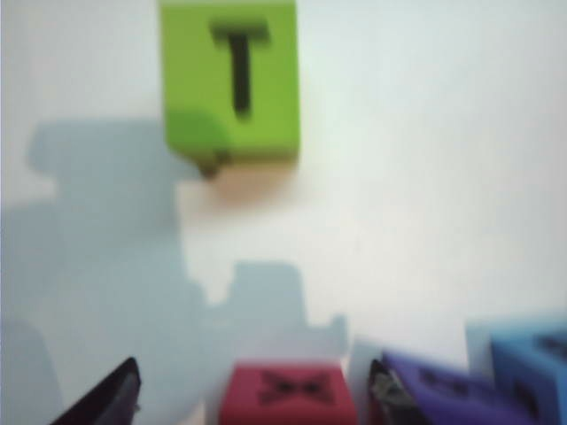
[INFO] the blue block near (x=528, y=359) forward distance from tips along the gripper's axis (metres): 0.052
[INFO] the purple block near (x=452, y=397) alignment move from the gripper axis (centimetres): right by 7.1, down by 5.8
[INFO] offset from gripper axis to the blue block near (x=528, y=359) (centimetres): right by 10.6, down by 5.3
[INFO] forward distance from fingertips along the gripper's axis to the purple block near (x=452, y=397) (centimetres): 3.8
